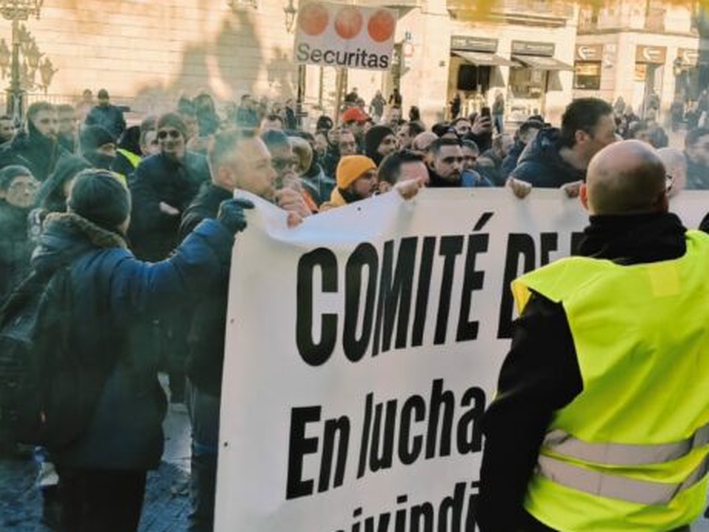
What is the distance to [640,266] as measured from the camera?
2.51 metres

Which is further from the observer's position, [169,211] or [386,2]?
[386,2]

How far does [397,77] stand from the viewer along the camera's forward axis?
20.3 meters

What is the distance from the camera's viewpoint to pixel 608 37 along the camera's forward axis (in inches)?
1418

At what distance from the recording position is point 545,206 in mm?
4573

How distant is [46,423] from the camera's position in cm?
386

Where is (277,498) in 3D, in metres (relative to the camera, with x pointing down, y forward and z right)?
(0.80, 3.83, -0.26)

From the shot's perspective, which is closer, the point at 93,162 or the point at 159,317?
the point at 159,317

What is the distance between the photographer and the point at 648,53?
120 ft

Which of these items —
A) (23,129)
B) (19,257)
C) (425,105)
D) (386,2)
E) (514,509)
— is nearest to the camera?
(514,509)

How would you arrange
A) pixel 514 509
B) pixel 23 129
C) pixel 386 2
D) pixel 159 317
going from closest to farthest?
pixel 514 509, pixel 159 317, pixel 23 129, pixel 386 2

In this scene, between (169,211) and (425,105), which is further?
(425,105)

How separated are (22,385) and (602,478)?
2325mm

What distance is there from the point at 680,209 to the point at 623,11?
1243 inches

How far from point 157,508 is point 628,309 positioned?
3.82m

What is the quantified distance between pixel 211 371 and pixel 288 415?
355mm

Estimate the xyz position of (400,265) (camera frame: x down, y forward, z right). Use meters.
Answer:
(0.00, 4.13, 0.17)

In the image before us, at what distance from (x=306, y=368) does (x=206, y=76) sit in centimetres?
884

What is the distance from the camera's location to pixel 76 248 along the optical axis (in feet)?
12.9

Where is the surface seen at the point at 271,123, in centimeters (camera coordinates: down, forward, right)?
(-171, 1340, -100)

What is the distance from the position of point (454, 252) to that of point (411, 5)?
33.6ft

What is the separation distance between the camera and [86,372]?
385 cm

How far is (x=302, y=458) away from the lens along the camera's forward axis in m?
3.88
